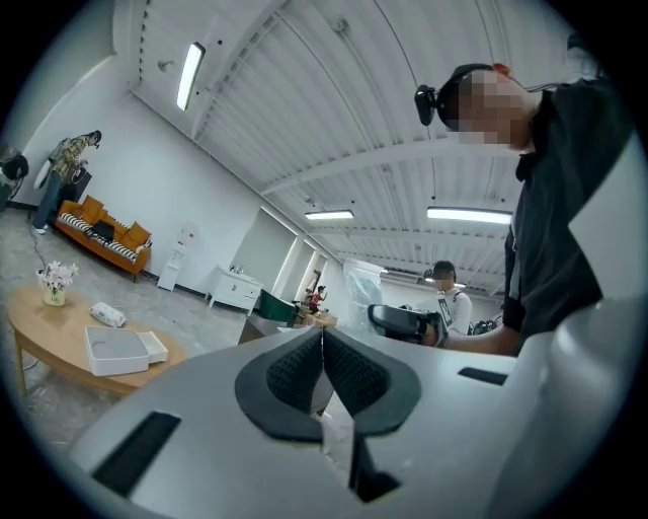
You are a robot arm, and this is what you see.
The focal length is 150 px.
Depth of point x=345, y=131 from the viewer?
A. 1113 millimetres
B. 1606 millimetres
B. 1606 millimetres
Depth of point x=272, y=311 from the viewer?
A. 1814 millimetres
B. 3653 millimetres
B. 3653 millimetres
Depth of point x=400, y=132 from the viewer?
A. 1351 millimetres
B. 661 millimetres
A. 1351 millimetres
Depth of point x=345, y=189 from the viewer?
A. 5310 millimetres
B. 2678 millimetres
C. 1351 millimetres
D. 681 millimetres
B. 2678 millimetres
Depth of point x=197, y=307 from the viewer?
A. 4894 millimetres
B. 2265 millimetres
B. 2265 millimetres
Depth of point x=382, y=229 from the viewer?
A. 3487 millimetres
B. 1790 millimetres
A. 3487 millimetres
